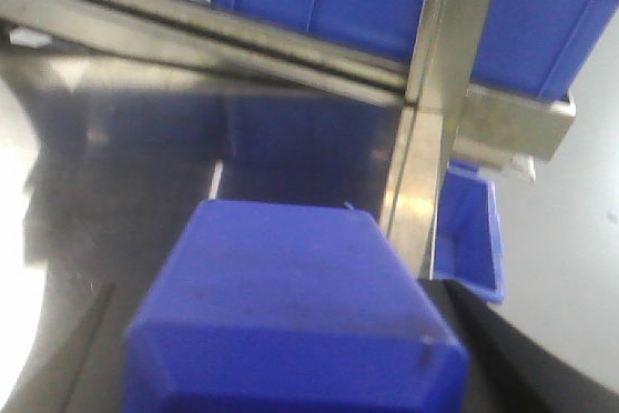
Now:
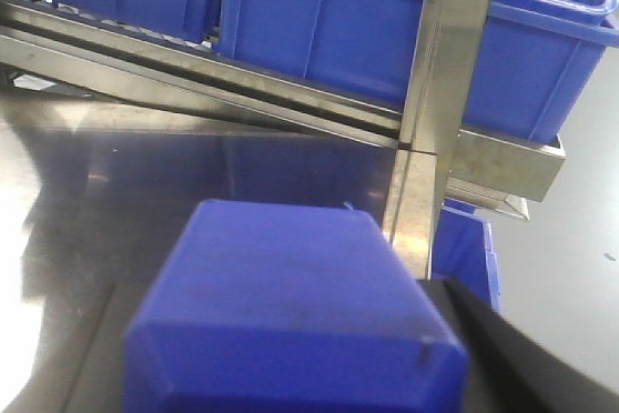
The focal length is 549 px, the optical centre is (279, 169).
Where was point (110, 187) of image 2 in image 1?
[109, 146]
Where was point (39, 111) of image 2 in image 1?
[34, 67]
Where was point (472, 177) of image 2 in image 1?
[478, 134]
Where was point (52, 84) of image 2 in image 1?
[49, 40]
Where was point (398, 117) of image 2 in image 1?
[405, 73]
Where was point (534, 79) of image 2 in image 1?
[547, 32]
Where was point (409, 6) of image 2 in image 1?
out of view
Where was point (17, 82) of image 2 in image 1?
[13, 39]
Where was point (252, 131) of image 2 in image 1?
[253, 88]
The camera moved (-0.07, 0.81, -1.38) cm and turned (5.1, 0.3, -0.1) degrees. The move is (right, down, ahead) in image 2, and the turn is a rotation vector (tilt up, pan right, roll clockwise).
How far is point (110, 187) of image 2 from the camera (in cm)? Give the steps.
In image 1: (109, 146)
Lens distortion: small
Without the rotation = (109, 146) rotated by (-5.1, -0.3, 0.1) degrees = (106, 195)
Disparity in y = 195 - 187 = 8 px, too small to triangulate
Depth by eye ≈ 55.1 cm
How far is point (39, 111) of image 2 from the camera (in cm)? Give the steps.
In image 1: (34, 67)
Lens distortion: small
Without the rotation = (34, 67) rotated by (-5.1, -0.3, 0.1) degrees = (34, 116)
Disparity in x = 34 - 39 = -5 px, too small to triangulate
Depth by eye ≈ 68.3 cm
